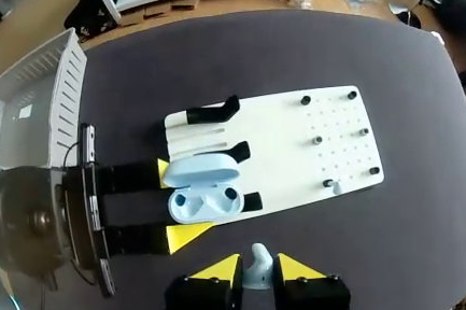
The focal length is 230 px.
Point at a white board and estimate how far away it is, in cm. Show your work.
Pixel: (286, 169)
Endpoints: (262, 96), (285, 208)
Apparent size = sqrt((285 - 262)^2 + (208 - 96)^2) = 114 px
Actual size: about 15.8 cm
Distance from the camera = focal length * actual size / apparent size = 230 * 15.8 / 114 = 31.9 cm
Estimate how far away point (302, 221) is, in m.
0.299
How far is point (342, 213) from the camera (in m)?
0.307
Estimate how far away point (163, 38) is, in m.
0.303
